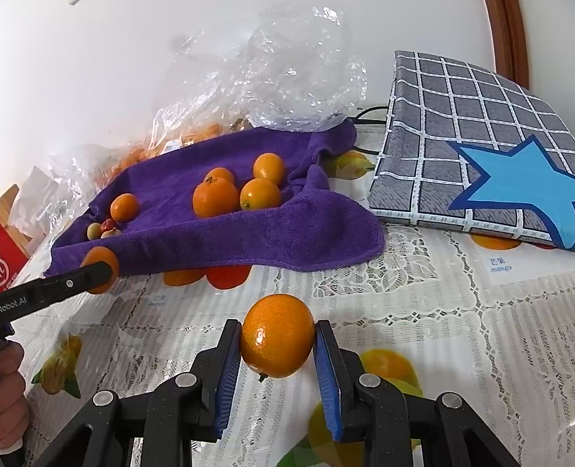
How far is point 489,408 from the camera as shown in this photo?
0.084 meters

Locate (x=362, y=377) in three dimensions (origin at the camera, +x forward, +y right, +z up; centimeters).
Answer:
(7.5, 2.4, -4.4)

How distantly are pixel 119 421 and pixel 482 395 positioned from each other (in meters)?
0.147

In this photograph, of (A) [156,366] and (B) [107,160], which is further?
(B) [107,160]

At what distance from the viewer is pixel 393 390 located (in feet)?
0.223

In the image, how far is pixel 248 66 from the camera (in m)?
0.388

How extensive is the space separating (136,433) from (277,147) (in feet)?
1.082

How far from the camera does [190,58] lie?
0.386 metres

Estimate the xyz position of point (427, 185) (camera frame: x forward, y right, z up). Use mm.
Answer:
(187, 104, 37)

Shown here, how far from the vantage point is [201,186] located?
0.241m

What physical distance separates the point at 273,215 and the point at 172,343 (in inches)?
4.27

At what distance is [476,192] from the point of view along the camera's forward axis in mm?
167

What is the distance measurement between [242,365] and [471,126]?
307 mm

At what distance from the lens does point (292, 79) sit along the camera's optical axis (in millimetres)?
347

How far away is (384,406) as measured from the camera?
61 millimetres

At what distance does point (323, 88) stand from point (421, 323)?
302 mm

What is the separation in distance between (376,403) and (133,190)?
44.5 cm

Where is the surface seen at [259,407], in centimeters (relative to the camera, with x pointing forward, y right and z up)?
(11.8, -1.3, -8.6)

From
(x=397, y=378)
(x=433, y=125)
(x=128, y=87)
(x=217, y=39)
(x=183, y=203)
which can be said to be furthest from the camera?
(x=128, y=87)

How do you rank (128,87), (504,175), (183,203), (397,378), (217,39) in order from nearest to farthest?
1. (397,378)
2. (504,175)
3. (183,203)
4. (217,39)
5. (128,87)

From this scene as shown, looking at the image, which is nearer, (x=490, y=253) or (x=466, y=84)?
(x=490, y=253)

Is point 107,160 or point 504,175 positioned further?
point 107,160

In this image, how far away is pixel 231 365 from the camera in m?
0.086
